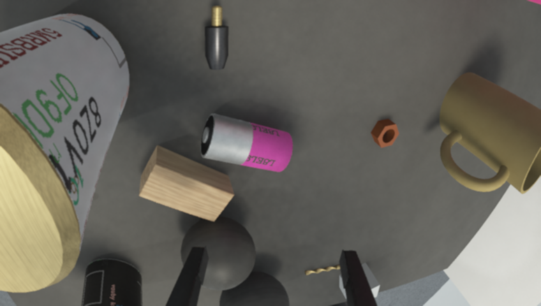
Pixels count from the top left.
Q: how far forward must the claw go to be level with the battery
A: around 4.6 centimetres
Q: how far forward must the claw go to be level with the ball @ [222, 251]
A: around 2.4 centimetres
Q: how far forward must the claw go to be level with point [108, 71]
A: around 0.9 centimetres
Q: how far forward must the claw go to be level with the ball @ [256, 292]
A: around 3.9 centimetres
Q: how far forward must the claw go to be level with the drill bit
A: around 10.1 centimetres
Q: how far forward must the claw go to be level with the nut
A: around 10.5 centimetres
